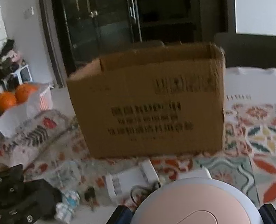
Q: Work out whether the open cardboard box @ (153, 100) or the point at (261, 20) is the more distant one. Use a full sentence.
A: Between the open cardboard box @ (153, 100) and the point at (261, 20), the greater distance from the camera belongs to the point at (261, 20).
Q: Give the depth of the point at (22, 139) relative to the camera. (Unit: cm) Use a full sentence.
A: The distance from the camera to the point at (22, 139) is 41.4 cm.
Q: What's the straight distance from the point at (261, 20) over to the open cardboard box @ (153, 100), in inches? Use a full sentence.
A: The segment joining the point at (261, 20) and the open cardboard box @ (153, 100) has a length of 55.5 in.
